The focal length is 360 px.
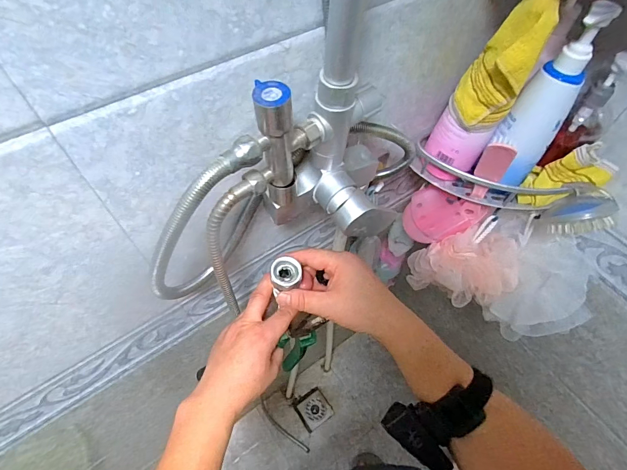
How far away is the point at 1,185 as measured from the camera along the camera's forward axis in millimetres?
232

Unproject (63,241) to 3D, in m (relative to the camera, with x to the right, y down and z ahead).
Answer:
(-0.200, 0.005, 0.292)

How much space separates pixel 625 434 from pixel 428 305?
484 mm

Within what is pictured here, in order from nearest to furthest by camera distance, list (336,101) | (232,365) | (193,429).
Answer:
(336,101) < (193,429) < (232,365)

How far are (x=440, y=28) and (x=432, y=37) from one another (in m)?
0.01

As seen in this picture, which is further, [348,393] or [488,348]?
[348,393]

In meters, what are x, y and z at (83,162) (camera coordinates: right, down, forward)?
(-0.161, -0.050, 0.255)

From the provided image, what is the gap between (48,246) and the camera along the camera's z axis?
28.6 centimetres

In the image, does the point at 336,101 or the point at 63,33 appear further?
the point at 336,101

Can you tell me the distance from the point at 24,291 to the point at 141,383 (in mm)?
323

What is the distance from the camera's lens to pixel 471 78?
16.67 inches

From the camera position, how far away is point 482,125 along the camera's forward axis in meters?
0.44

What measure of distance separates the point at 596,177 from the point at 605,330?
1.049ft

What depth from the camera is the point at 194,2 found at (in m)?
0.23

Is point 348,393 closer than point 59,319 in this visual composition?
No

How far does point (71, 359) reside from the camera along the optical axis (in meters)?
0.41

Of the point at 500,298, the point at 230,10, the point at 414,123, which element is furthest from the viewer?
the point at 500,298

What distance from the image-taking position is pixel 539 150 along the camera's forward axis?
1.509 feet

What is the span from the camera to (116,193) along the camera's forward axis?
290 mm

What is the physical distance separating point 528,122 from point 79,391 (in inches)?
25.79

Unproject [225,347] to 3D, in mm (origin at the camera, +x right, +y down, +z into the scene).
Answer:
(-94, 120, 391)

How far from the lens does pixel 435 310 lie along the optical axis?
1.04m

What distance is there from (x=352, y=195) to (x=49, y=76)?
0.810 feet
